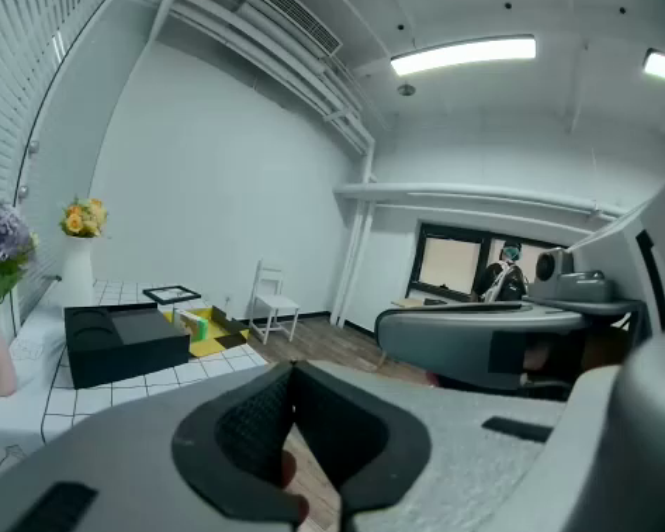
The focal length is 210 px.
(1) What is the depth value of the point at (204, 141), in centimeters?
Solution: Maybe 149.7 centimeters.
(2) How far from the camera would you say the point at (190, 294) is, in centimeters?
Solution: Close to 80.0 centimeters.
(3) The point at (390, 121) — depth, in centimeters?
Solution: Depth: 303.4 centimeters.
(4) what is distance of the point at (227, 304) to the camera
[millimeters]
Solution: Its depth is about 2062 millimeters.
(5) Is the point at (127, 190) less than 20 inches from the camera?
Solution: No.
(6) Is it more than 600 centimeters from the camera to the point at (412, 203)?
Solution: No.
